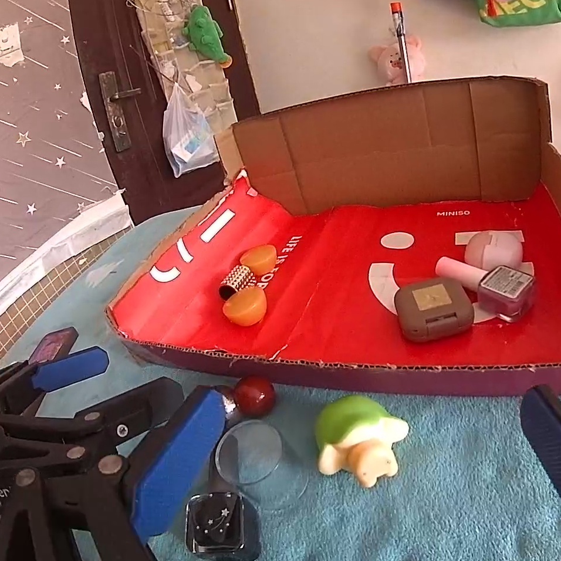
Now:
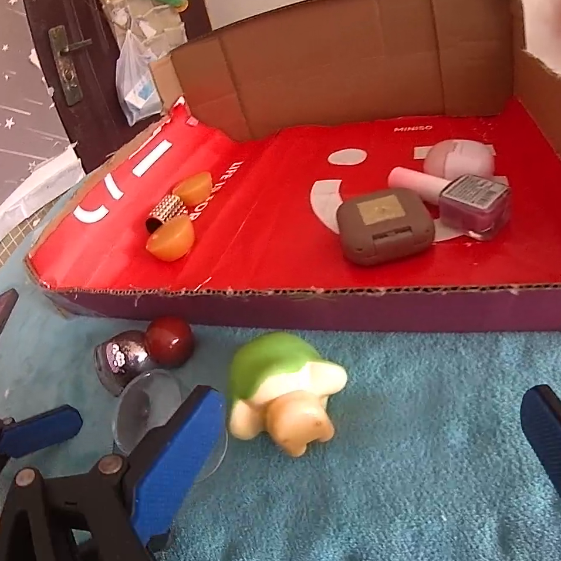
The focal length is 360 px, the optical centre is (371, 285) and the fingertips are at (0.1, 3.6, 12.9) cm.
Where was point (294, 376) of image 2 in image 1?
[372, 428]
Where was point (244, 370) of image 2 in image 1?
[334, 423]
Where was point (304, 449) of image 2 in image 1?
[374, 482]
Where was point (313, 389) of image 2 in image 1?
[384, 438]
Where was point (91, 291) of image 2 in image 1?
[182, 350]
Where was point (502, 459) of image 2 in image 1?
[520, 489]
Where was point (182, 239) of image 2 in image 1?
[258, 309]
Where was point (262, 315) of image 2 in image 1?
[335, 379]
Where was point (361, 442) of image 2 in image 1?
[417, 477]
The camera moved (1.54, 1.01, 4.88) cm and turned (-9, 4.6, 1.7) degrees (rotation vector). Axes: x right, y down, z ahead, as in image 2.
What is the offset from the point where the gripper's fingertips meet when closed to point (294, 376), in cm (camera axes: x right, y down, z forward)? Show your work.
In image 1: (372, 428)
Lens distortion: small
Without the rotation = (372, 428) rotated by (9, -4.6, -1.7) degrees = (347, 366)
Disparity in x = 347 - 294 = 53 px
Pixels from centre = 347 - 371 = -24 px
Depth = (focal length * move right - pixels from centre * move ahead) / disparity = (360 * 1.54 - (-24) * 4.88) / 53 = (554.4 - (-117.12)) / 53 = 671.52 / 53 = 12.7 cm
Right of the camera = (x - centre x) * depth / focal length = (294 - 371) * 12.7 / 360 = -2.7 cm
Down from the camera = (y - centre y) * depth / focal length = (376 - 285) * 12.7 / 360 = 3.2 cm
Offset = (right, down, depth) - fingertips = (-2.7, 3.2, 12.7) - (0.1, 3.6, 12.9) = (-2.8, -0.4, -0.2) cm
Between the fingers? maybe
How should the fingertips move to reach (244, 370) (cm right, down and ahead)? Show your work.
In image 1: (334, 423)
Lens distortion: small
Without the rotation = (334, 423) rotated by (9, -4.6, -1.7) degrees = (310, 364)
Disparity in x = 310 - 244 = 66 px
Pixels from centre = 310 - 371 = -61 px
Depth = (focal length * move right - pixels from centre * move ahead) / disparity = (360 * 1.54 - (-61) * 4.88) / 66 = (554.4 - (-297.68)) / 66 = 852.08 / 66 = 12.9 cm
Right of the camera ~ -4.8 cm
Down from the camera ~ 3.2 cm
Offset = (right, down, depth) - fingertips = (-4.8, 3.2, 12.9) - (0.1, 3.6, 12.9) = (-4.9, -0.4, 0.0) cm
Between the fingers? maybe
